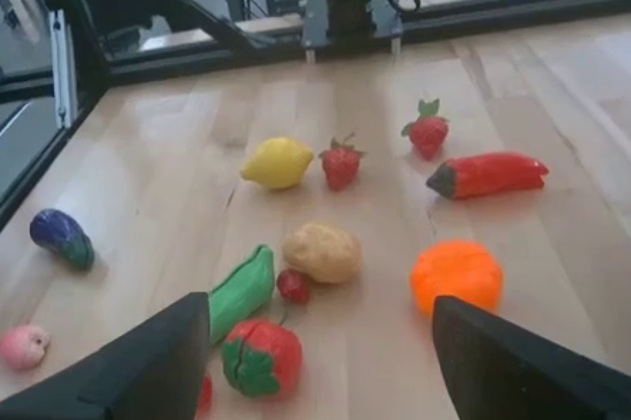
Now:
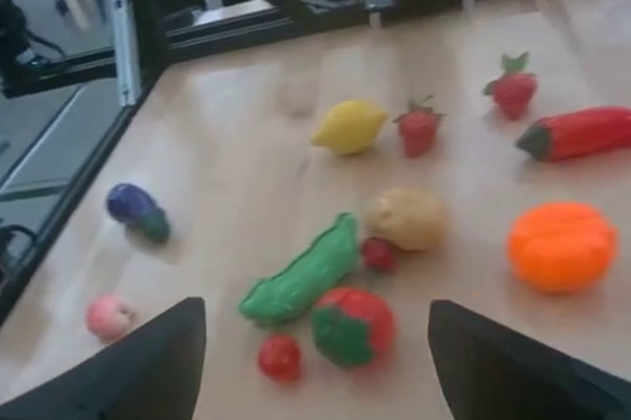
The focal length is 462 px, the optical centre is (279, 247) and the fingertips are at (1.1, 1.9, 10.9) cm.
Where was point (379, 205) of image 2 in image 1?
[297, 238]
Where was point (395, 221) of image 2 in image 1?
[311, 254]
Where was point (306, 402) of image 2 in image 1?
out of view
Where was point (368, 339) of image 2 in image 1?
[275, 371]
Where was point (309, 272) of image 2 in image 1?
[224, 304]
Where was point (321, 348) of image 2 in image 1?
[230, 380]
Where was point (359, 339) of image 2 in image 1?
[267, 371]
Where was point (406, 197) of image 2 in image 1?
[323, 231]
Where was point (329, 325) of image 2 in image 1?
[239, 357]
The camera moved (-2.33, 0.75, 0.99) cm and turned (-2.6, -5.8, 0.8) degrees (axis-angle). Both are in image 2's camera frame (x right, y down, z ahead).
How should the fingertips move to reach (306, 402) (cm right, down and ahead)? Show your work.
In image 1: out of view, so can't triangulate
Estimated depth ≈ 25.6 cm
Right of the camera = (x - centre x) × depth / focal length = (306 - 279) × 25.6 / 462 = 1.5 cm
Down from the camera = (y - centre y) × depth / focal length = (402 - 247) × 25.6 / 462 = 8.6 cm
Offset = (right, down, depth) - fingertips = (1.5, 8.6, 25.6) - (1.1, 1.9, 10.9) = (0.4, 6.7, 14.7) cm
Between the fingers? no
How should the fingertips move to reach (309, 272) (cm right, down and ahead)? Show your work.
In image 1: (224, 304)
Lens distortion: small
With the camera's turn undone = (224, 304) rotated by (2.6, 5.8, -0.8) degrees = (272, 283)
Parallax in x = 272 - 309 = -37 px
Pixels from centre = 272 - 279 = -7 px
Depth = (focal length × move right - pixels from centre × move ahead) / parallax = (462 × (-2.33) - (-7) × 0.99) / (-37) = (-1076.46 - (-6.93)) / (-37) = -1069.53 / (-37) = 28.9 cm
Right of the camera = (x - centre x) × depth / focal length = (309 - 279) × 28.9 / 462 = 1.9 cm
Down from the camera = (y - centre y) × depth / focal length = (272 - 247) × 28.9 / 462 = 1.6 cm
Offset = (right, down, depth) - fingertips = (1.9, 1.6, 28.9) - (1.1, 1.9, 10.9) = (0.8, -0.3, 18.0) cm
Between the fingers? no
